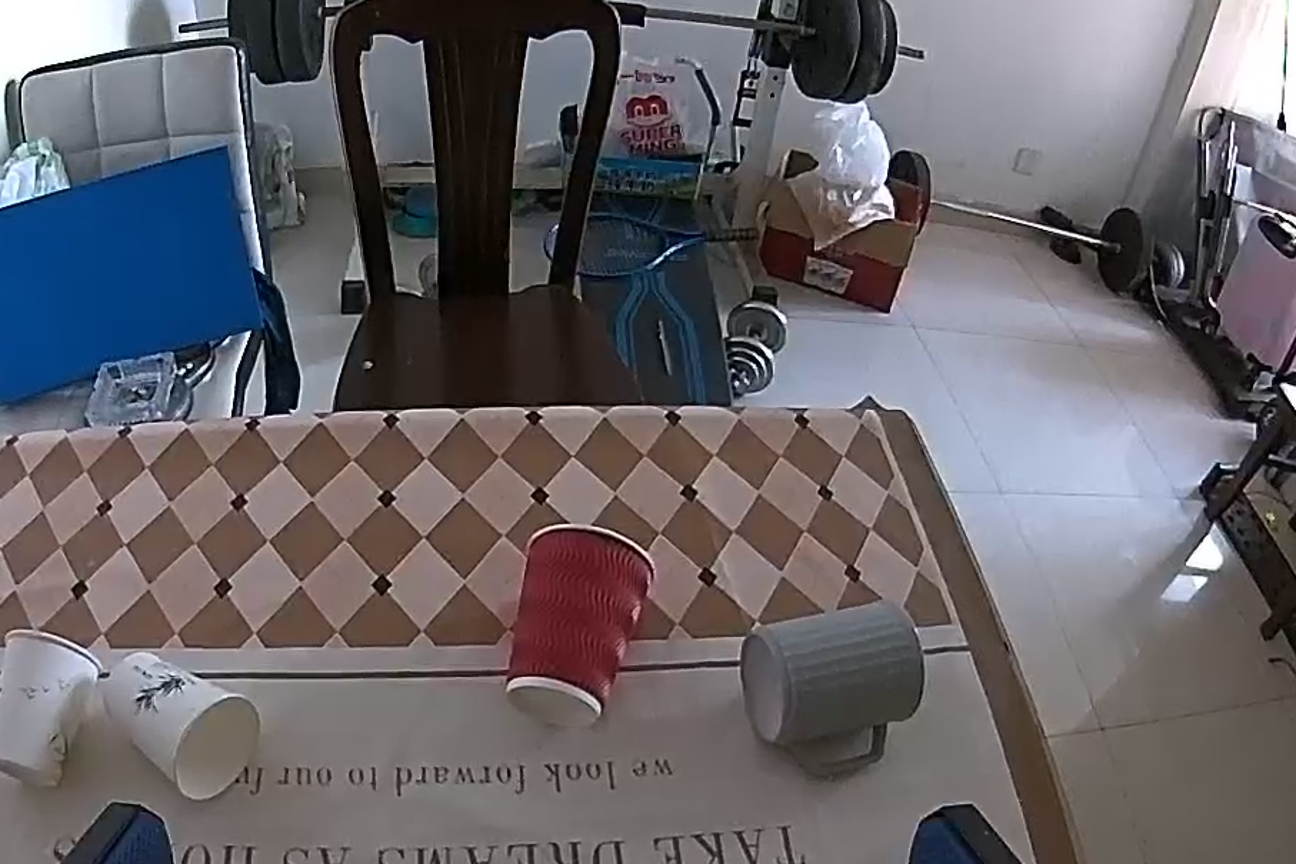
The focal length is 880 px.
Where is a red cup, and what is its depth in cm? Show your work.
Location: (577, 626)
Edge pixels: (560, 724), (596, 527)
Size in the image = √((596 - 560)² + (724 - 527)²) = 200 px
Physical size ≈ 12.7 cm
Distance from the camera = focal length × physical size / size in the image = 880 × 12.7 / 200 = 55.9 cm
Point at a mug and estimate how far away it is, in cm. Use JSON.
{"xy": [835, 683], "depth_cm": 52.1}
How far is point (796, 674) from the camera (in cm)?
52.0
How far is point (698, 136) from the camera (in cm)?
201.2
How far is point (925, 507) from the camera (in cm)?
71.4
